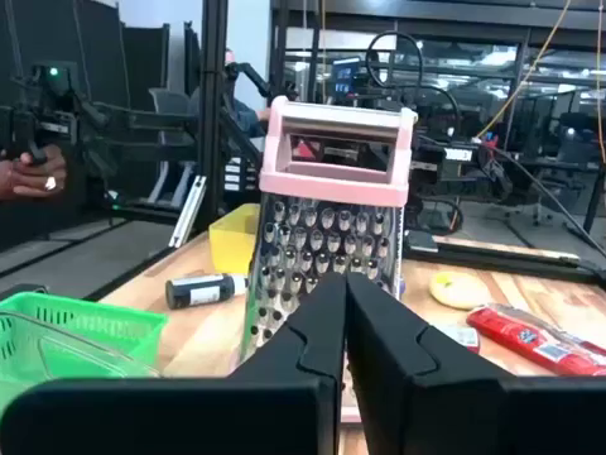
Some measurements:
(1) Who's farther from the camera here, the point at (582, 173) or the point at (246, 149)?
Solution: the point at (582, 173)
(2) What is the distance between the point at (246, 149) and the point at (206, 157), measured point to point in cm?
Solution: approx 7.9 centimeters
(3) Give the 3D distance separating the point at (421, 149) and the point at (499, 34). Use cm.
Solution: Around 424.0 centimeters, point to point.
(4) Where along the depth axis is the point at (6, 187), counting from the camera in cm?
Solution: Depth: 68.2 centimeters.
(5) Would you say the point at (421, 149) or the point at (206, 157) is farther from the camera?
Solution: I'd go with the point at (206, 157).
